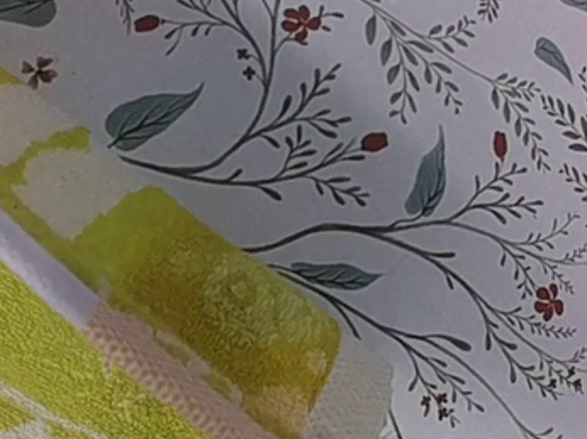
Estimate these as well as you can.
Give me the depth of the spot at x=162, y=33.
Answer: About 17.6 centimeters
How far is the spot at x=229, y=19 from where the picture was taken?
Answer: About 18.1 centimeters
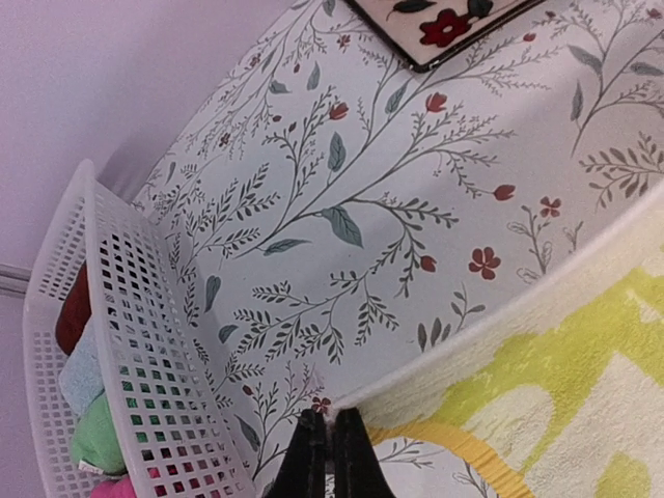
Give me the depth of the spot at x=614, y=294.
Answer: About 13.0 centimeters
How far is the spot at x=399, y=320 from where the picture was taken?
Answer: About 18.8 centimeters
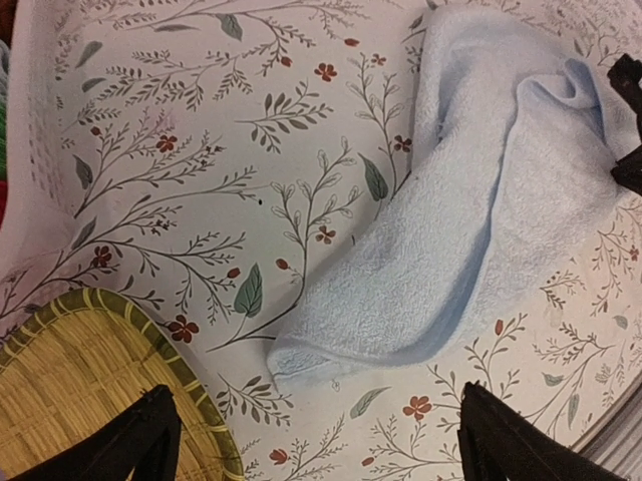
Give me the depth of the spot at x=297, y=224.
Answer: About 21.7 centimeters
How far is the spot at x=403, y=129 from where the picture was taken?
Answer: About 23.6 centimeters
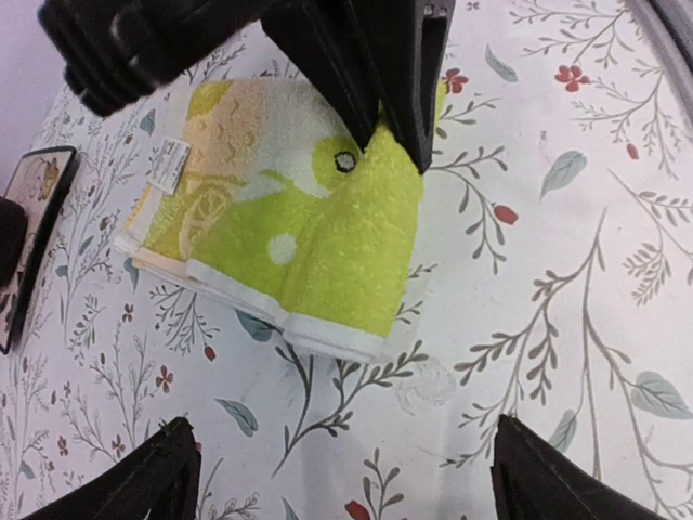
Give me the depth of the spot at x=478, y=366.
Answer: About 12.5 centimeters
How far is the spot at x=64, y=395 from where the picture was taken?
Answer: About 20.5 centimeters
